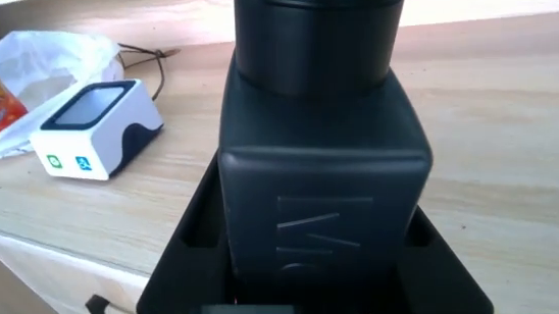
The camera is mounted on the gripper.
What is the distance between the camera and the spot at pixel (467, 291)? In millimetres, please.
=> 71 millimetres.
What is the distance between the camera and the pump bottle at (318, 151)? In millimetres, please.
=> 57 millimetres.
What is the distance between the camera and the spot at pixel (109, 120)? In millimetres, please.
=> 347 millimetres.
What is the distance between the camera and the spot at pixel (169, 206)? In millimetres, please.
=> 303 millimetres.
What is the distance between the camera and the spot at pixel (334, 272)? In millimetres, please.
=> 73 millimetres.
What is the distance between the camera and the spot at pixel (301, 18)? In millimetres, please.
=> 57 millimetres.
